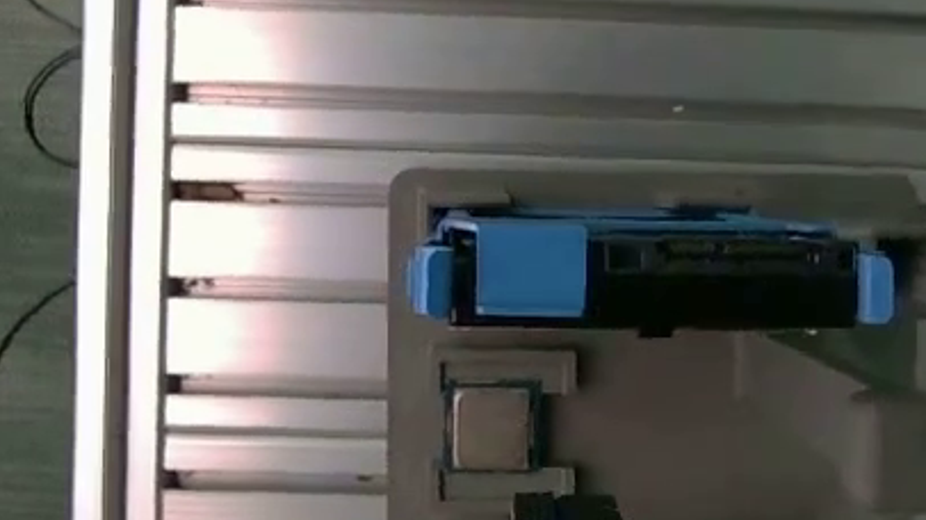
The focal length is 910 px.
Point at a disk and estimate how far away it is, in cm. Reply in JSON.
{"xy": [658, 274], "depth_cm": 22.0}
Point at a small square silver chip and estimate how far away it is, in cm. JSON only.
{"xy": [489, 427], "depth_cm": 35.5}
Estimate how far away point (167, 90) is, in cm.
37.1
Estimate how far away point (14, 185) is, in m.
1.188
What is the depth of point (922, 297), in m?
0.340
